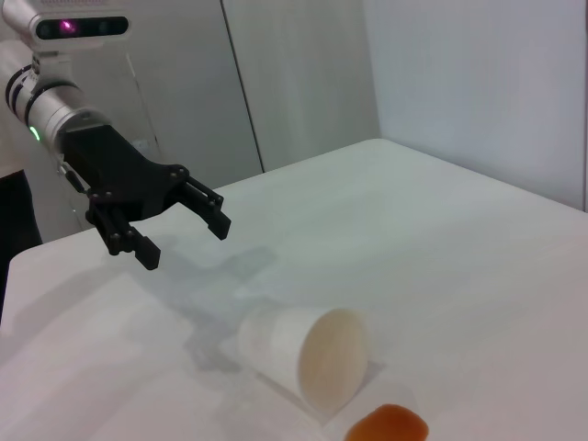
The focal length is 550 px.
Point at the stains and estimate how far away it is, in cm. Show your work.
Location: (387, 424)
Edge pixels: (356, 422), (425, 422)
Size in the image = 425 - 356 = 69 px
Real size ≈ 4.7 cm
Depth = focal length · real size / size in the image = 550 · 4.7 / 69 = 37.5 cm
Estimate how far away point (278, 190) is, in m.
0.825
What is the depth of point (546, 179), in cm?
67.8
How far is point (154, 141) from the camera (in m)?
1.725
